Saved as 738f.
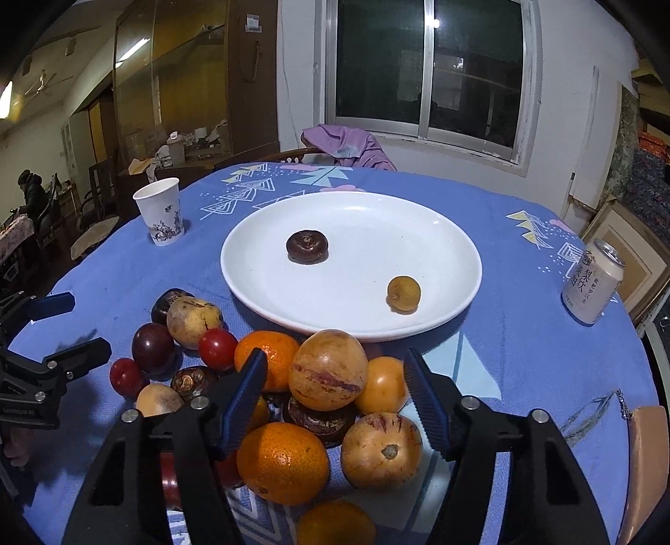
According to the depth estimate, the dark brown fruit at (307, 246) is 249 mm from the camera.
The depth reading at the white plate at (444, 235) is 279 mm.
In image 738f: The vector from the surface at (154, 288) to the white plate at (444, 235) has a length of 341 mm.
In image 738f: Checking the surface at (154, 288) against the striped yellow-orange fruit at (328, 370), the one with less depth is the striped yellow-orange fruit at (328, 370).
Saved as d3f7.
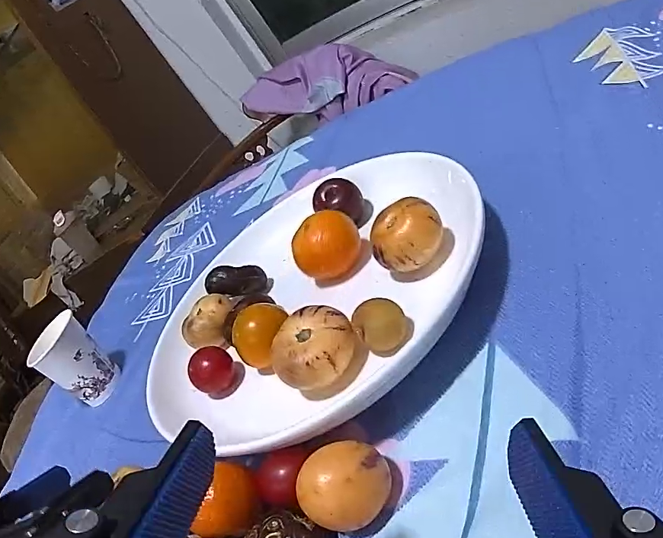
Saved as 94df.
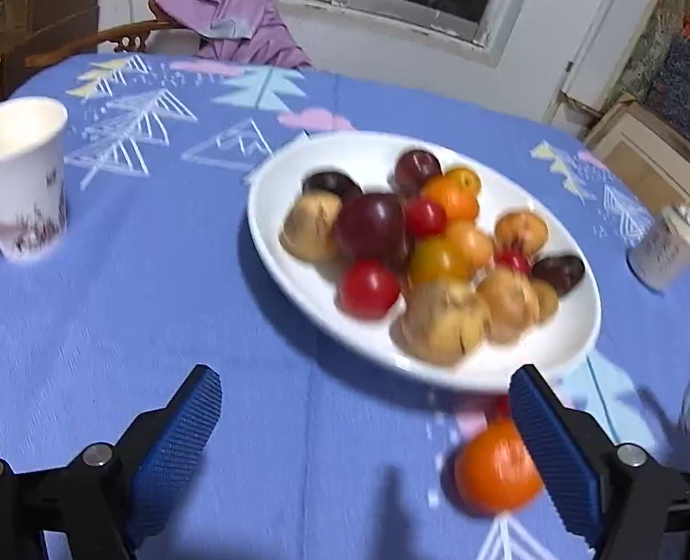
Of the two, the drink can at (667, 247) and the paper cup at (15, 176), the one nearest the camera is the paper cup.
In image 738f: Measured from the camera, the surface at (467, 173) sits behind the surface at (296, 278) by 872 mm.
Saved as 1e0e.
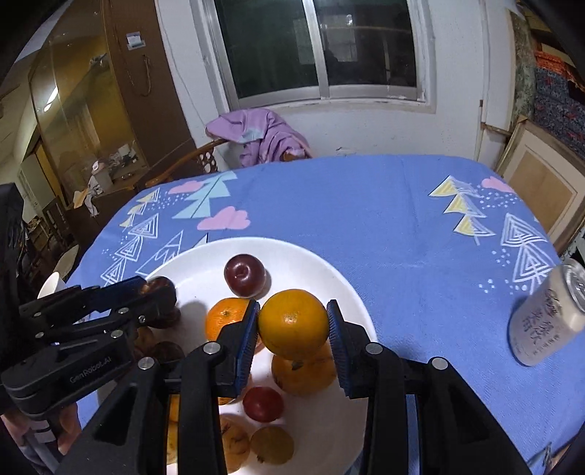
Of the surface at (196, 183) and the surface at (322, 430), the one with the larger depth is the surface at (196, 183).
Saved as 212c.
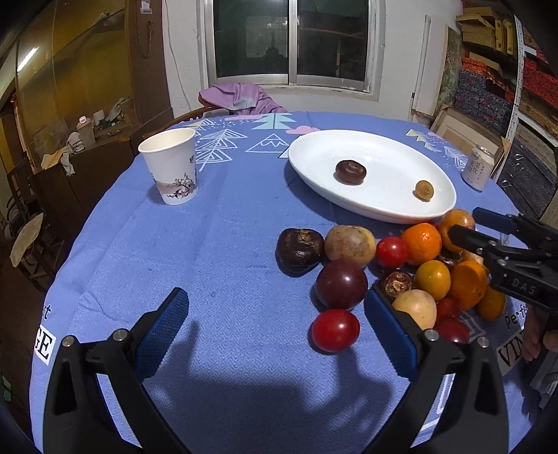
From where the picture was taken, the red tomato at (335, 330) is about 124 mm away.
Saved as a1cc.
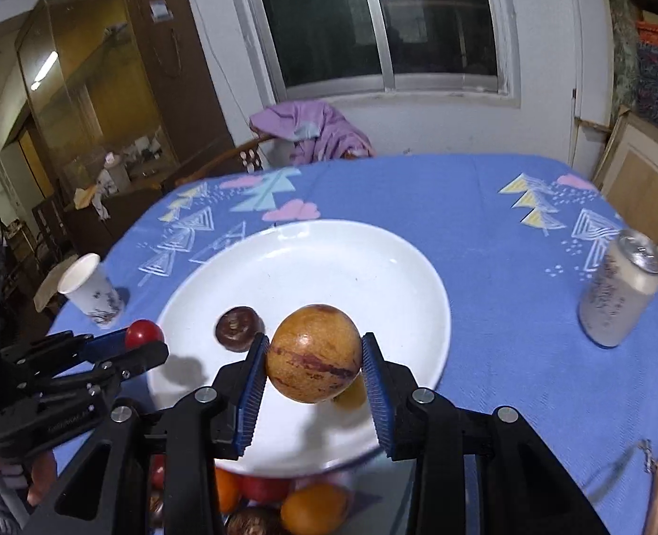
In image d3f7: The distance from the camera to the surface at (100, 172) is 1668 mm.
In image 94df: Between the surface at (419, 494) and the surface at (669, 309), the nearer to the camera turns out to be the surface at (419, 494).
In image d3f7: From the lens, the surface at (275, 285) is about 367 mm away.
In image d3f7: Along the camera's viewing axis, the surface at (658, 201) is 217 mm out.
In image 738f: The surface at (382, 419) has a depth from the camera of 121 mm.
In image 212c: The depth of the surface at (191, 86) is 1067 mm.
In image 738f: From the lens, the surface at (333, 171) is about 516 mm away.
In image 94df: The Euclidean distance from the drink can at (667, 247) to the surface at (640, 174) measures 1087 mm.
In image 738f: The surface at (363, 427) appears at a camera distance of 118 mm.
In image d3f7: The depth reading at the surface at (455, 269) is 255 mm.
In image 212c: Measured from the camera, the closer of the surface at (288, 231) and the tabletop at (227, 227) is the surface at (288, 231).
